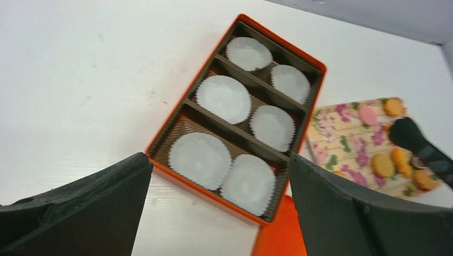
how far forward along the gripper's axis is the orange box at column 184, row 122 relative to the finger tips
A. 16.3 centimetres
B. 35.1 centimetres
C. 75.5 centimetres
A. 16.3 centimetres

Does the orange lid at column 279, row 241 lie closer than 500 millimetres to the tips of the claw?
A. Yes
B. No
A. Yes

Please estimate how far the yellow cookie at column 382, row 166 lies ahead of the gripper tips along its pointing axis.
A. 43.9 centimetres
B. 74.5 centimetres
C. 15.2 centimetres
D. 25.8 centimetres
C. 15.2 centimetres

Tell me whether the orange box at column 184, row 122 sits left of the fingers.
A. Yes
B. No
A. Yes

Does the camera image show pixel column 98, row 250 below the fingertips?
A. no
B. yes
B. yes

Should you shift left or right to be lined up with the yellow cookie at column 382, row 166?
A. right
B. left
A. right

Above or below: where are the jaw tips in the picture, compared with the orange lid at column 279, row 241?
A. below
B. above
B. above

